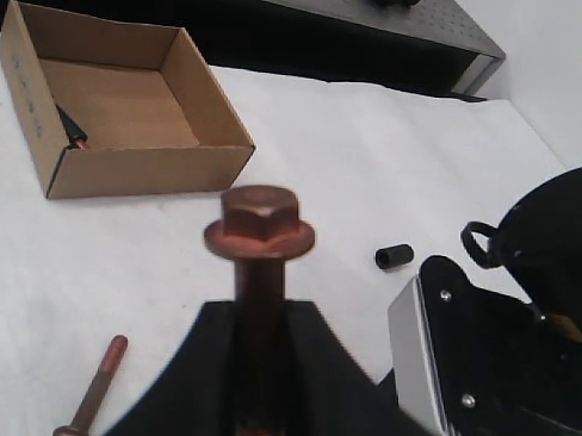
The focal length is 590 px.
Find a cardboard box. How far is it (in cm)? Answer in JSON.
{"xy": [137, 85], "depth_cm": 51.4}
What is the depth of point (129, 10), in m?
0.574
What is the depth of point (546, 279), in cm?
22.4
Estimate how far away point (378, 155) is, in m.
0.640
